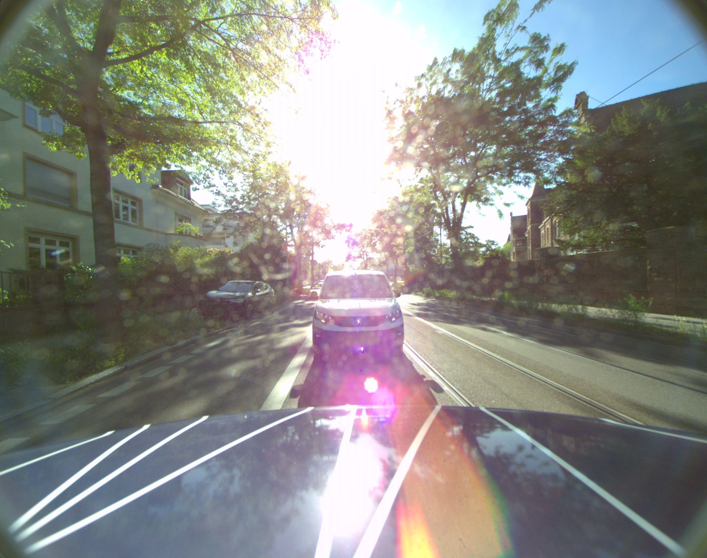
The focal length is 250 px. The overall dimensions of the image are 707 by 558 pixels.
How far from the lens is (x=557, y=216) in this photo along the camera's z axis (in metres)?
15.3

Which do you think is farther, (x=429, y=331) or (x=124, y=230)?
(x=124, y=230)

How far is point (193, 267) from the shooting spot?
15.0 meters

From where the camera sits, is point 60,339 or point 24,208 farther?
point 24,208

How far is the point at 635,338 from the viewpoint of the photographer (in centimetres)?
596

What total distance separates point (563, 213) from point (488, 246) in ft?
218

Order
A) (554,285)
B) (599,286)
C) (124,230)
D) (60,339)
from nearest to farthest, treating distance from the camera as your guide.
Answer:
1. (60,339)
2. (599,286)
3. (554,285)
4. (124,230)

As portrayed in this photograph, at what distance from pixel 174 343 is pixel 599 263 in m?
15.2

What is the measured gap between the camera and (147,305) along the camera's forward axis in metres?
10.3

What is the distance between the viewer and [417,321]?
30.9 ft

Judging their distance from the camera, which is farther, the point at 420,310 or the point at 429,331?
the point at 420,310

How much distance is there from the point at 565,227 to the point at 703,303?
38.7ft

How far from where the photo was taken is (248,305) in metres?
10.3

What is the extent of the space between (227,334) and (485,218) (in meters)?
18.6

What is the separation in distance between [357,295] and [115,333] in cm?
544

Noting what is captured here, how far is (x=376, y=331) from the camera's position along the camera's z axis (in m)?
4.29

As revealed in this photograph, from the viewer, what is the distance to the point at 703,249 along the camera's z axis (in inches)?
279

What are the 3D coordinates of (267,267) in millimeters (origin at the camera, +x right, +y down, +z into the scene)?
(-9723, -1596, 27581)

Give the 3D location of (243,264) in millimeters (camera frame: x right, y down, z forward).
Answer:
(-12250, -1941, 27417)

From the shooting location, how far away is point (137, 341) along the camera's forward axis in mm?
5760

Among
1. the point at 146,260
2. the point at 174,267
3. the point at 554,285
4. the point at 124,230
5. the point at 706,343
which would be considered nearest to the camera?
the point at 706,343

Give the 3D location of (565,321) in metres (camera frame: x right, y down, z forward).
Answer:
(6.84, 1.28, 8.07)

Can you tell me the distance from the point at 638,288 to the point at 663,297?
2.66 ft
